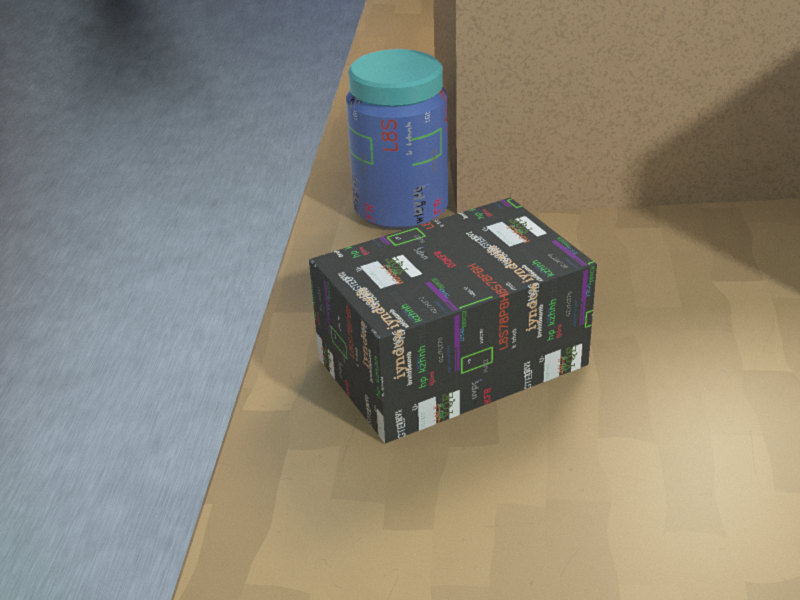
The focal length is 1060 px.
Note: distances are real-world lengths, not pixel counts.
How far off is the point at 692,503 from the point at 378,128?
11.58 inches

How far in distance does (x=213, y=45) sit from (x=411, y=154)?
226.8cm

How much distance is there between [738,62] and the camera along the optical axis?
649 millimetres

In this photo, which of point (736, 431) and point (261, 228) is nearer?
point (736, 431)

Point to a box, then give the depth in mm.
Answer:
(451, 315), 500 mm

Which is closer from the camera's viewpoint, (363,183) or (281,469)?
(281,469)

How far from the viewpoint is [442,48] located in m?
0.79

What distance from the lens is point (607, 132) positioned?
0.67 metres

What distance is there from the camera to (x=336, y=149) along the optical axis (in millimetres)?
789

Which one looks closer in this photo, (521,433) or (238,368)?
(521,433)

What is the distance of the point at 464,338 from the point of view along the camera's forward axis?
51.2 cm

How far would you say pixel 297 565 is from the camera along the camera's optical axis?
1.517 ft

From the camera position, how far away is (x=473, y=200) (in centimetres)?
69.9

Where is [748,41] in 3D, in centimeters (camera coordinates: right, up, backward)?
(21.1, 15.6, -64.1)

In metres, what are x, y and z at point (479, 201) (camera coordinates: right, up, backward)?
(0.052, 0.065, -0.699)

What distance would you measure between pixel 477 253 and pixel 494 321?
4.3cm

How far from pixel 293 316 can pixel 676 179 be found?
0.887 feet

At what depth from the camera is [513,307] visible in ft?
1.70
